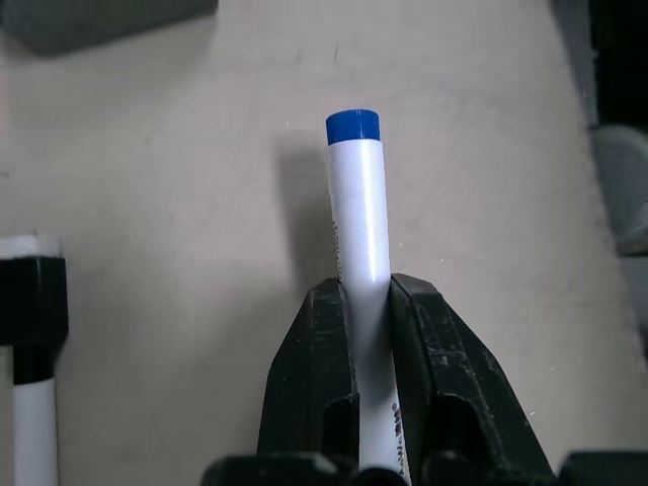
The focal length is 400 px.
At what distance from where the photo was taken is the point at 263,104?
11.9 cm

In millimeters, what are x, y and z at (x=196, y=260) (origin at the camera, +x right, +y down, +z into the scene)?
(-36, 4, 115)

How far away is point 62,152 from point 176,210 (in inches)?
1.46

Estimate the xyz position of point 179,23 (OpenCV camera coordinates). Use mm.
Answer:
(-43, -68, 119)

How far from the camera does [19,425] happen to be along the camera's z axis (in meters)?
0.106

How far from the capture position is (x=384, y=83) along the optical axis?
12.2cm

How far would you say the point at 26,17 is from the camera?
0.107m

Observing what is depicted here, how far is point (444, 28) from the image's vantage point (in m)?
0.124

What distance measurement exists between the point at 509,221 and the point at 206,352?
9.9 cm

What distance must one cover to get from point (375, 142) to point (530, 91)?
6.7 cm

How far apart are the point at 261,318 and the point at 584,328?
0.323ft

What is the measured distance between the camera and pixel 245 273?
11.6 centimetres

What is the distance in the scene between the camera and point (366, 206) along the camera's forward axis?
0.092m

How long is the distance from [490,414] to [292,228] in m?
0.074

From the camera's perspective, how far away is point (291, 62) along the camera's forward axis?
121mm

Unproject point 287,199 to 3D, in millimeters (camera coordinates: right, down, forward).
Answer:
(-10, -14, 118)

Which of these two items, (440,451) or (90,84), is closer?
(440,451)

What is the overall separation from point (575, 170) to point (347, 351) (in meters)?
0.103

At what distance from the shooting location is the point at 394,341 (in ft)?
0.295

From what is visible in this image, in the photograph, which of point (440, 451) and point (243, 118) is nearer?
point (440, 451)
